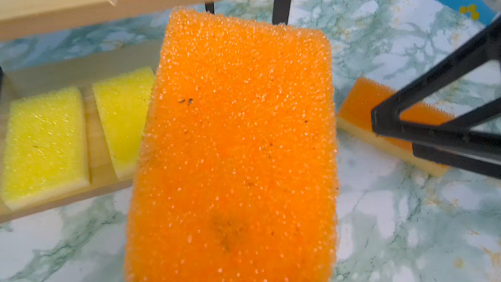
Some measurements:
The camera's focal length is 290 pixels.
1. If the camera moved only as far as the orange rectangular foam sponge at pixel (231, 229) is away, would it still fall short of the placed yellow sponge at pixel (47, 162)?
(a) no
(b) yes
b
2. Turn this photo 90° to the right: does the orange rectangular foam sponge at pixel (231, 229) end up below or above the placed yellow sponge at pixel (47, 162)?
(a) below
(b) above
a
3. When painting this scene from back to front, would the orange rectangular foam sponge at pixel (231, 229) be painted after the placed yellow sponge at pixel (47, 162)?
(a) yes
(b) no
a
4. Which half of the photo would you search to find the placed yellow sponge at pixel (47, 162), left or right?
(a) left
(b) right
a
